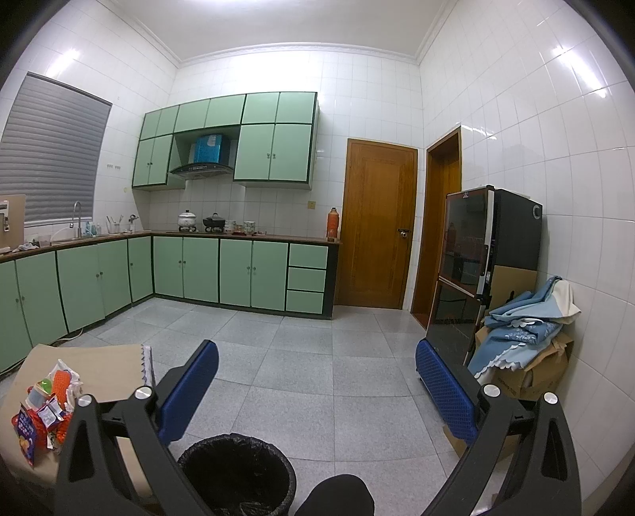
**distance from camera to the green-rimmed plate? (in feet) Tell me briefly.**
This photo doesn't show any green-rimmed plate.

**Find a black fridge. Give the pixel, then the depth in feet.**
(483, 270), 2.9 feet

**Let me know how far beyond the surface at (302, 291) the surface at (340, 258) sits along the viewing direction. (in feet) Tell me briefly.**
It's 1.6 feet deeper.

